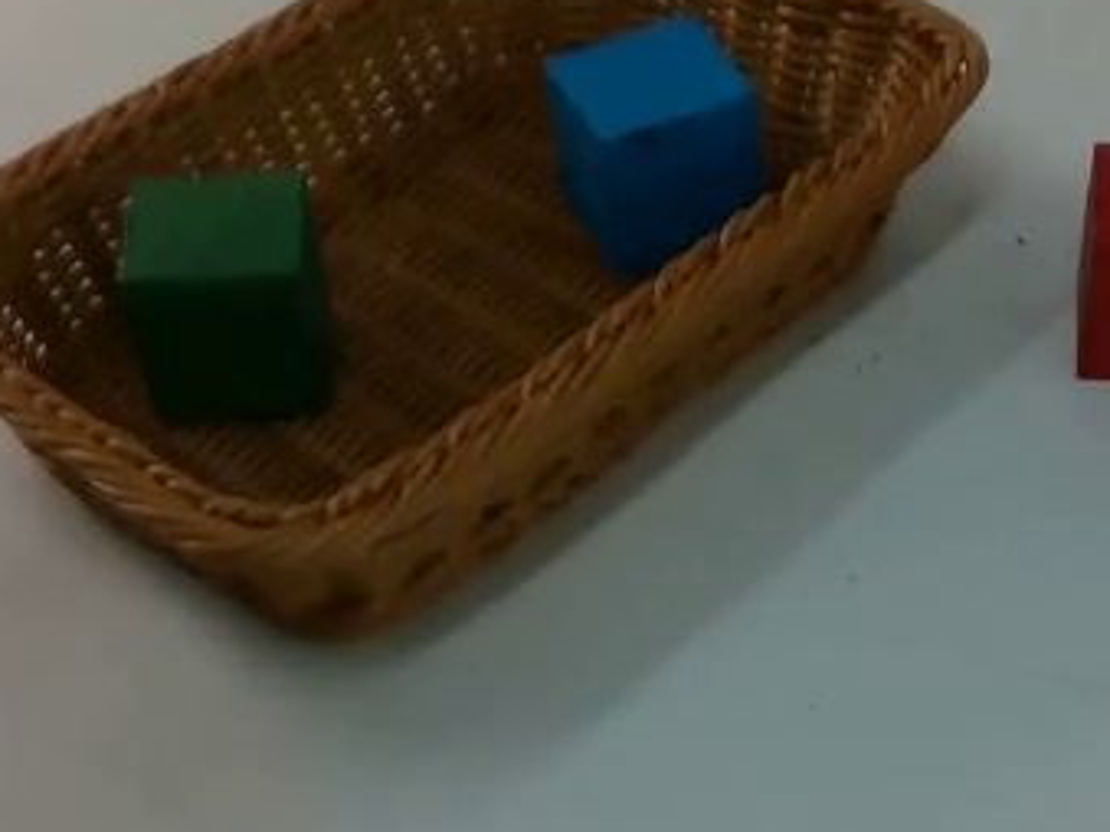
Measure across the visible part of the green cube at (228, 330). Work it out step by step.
Real size: about 6.8 cm
Endpoints: (218, 174), (234, 419)
Size in pixels = sqrt((234 - 218)^2 + (419 - 174)^2) = 246 px
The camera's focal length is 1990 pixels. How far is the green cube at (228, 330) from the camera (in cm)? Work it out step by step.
Depth = focal length * real size / size in pixels = 1990 * 6.8 / 246 = 55.0 cm
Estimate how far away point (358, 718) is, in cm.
51.6
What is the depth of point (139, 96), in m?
0.60
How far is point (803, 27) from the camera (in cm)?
63.5
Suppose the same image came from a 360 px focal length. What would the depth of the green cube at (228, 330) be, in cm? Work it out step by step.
Depth = focal length * real size / size in pixels = 360 * 6.8 / 246 = 10.0 cm
